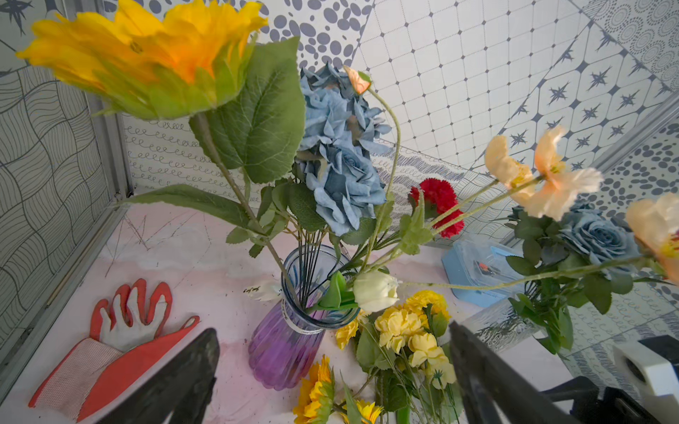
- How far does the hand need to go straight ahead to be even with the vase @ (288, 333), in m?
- 0.132 meters
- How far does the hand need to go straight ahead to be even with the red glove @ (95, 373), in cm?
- 11.4 centimeters
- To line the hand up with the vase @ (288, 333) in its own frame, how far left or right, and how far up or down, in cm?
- left 5.6 centimeters, down 17.3 centimeters
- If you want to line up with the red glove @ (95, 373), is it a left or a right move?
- left
